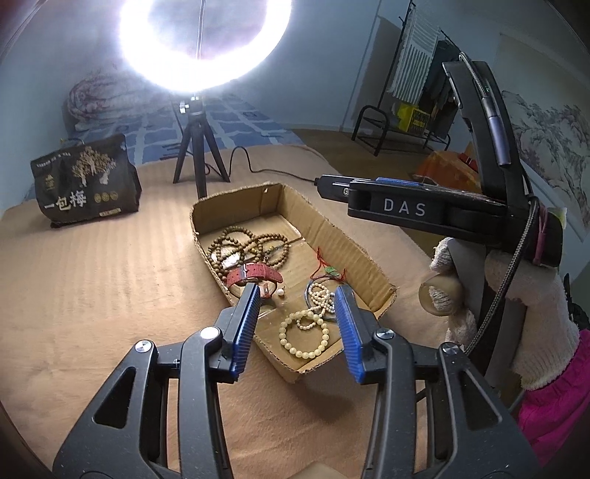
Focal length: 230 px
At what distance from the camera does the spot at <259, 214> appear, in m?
0.386 metres
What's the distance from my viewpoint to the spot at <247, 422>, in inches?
6.5 inches
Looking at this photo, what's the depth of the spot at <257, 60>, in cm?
27.3 centimetres
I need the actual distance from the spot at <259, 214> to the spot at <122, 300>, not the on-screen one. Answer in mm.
260 millimetres
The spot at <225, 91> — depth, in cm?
131.4 centimetres
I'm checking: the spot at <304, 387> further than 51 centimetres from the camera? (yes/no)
No
